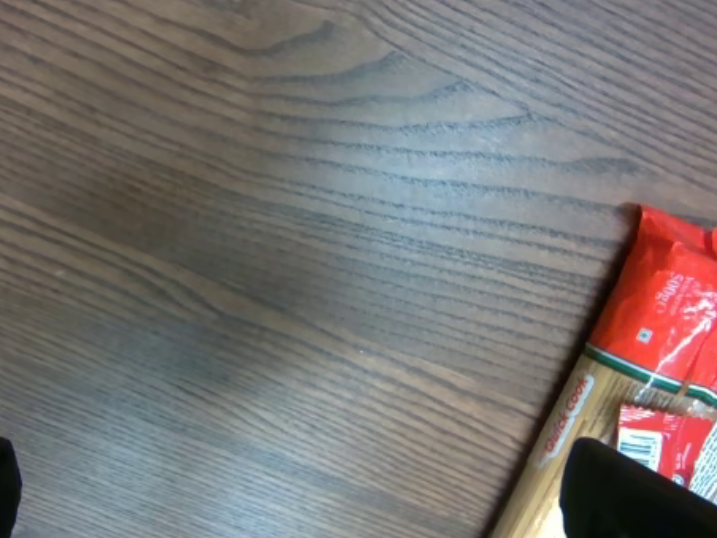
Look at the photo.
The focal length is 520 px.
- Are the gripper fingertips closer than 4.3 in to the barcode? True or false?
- false
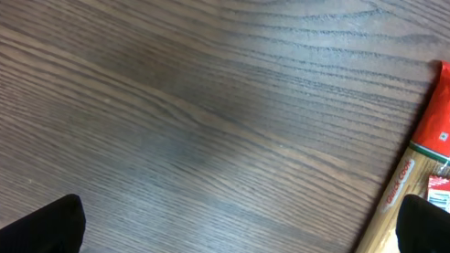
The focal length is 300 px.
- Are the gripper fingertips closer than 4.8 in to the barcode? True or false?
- false
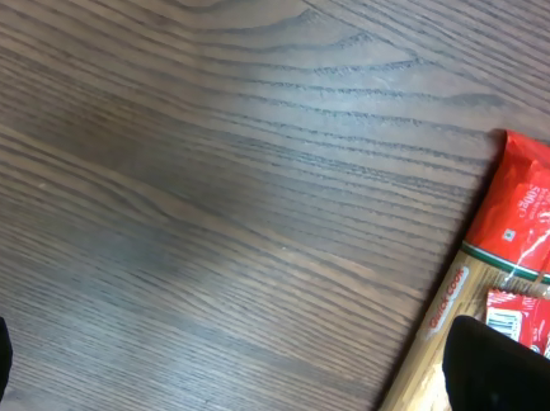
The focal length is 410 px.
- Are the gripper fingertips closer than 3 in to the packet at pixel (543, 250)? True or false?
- false
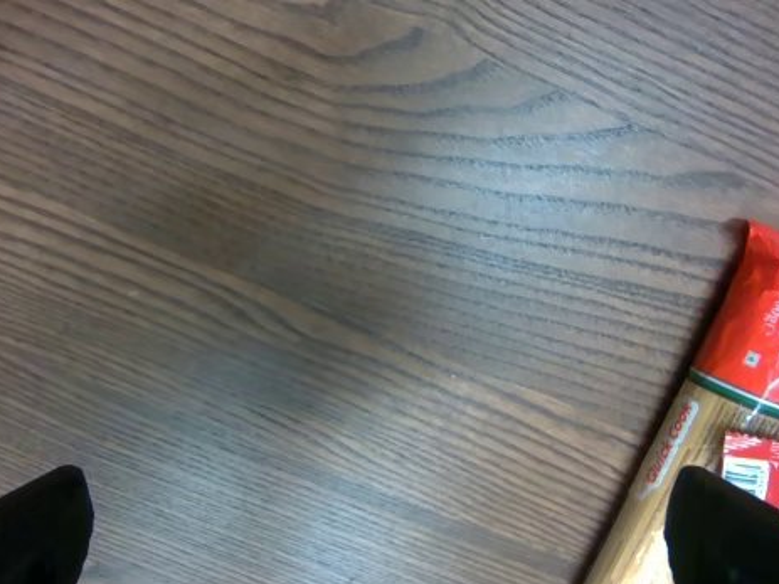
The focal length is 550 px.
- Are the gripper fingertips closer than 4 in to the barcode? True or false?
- false
